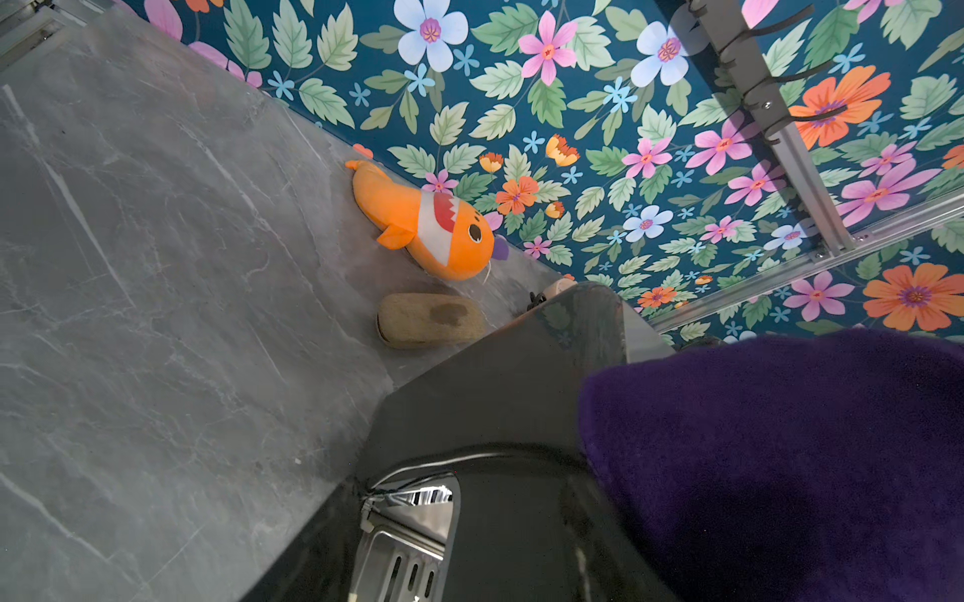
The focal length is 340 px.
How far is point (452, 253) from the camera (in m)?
0.42
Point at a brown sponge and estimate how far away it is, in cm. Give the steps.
Location: (419, 318)
Endpoints: (431, 294), (431, 346)
Span in the image = 346 − 294 = 52 px
Real span ≈ 6.2 cm
Depth = focal length × real span ÷ span in the image = 340 × 6.2 ÷ 52 = 40.5 cm
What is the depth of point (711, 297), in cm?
84.6
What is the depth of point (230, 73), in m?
0.43
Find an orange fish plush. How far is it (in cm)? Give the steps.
Location: (427, 222)
Endpoints: (354, 193), (491, 258)
Span in the image = √((491 − 354)² + (258 − 193)²) = 152 px
Real span ≈ 19.5 cm
Depth = focal length × real span ÷ span in the image = 340 × 19.5 ÷ 152 = 43.6 cm
